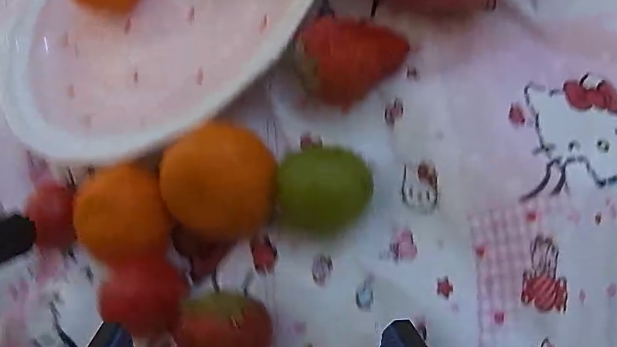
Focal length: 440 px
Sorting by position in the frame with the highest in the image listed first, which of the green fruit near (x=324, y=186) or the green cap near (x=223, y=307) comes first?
The green fruit.
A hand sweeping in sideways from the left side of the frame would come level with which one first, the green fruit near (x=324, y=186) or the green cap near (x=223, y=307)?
The green cap.
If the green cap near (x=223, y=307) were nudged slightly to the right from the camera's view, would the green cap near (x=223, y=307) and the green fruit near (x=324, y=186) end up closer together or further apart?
Closer together.
